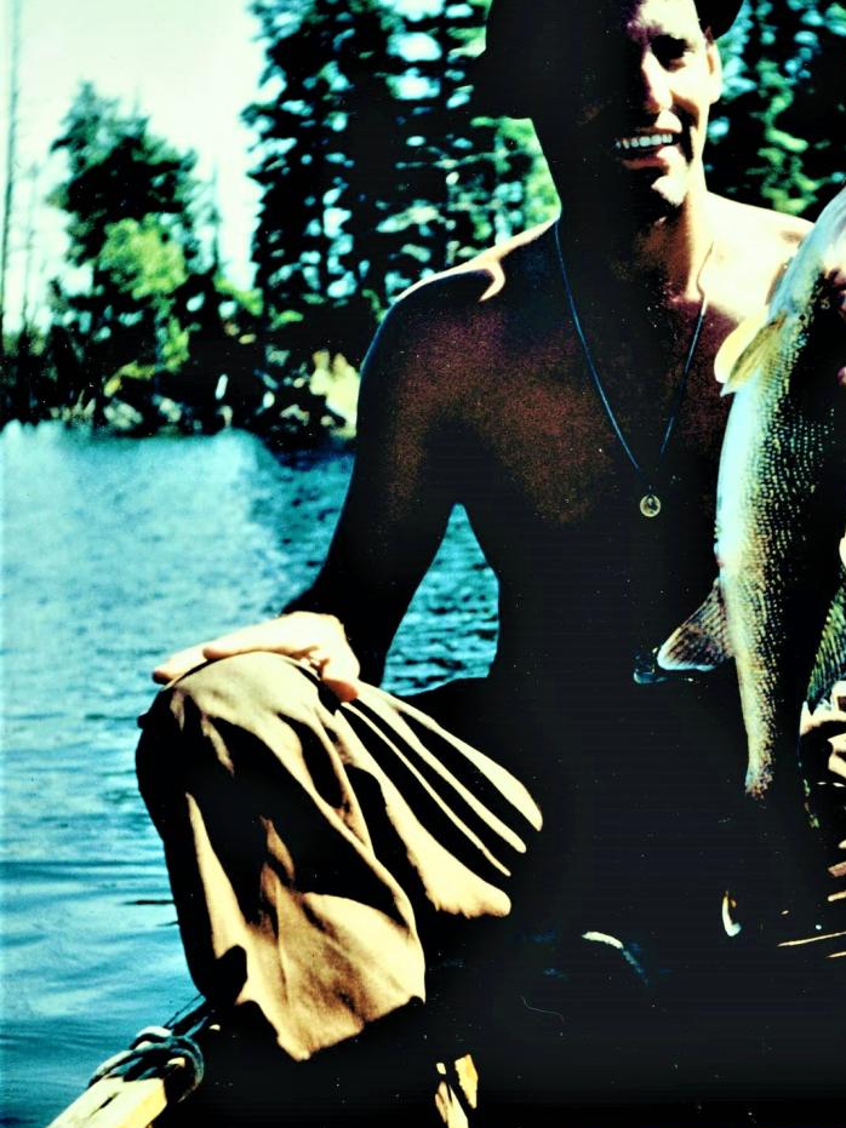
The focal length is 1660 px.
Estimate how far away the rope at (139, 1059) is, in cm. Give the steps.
Edge pixels: (98, 1067), (201, 1082)
Real span: about 17.8 cm
Apparent span = sqrt((201 - 98)^2 + (1082 - 1067)^2) = 104 px
Depth = focal length * real span / apparent span = 1660 * 17.8 / 104 = 284.1 cm
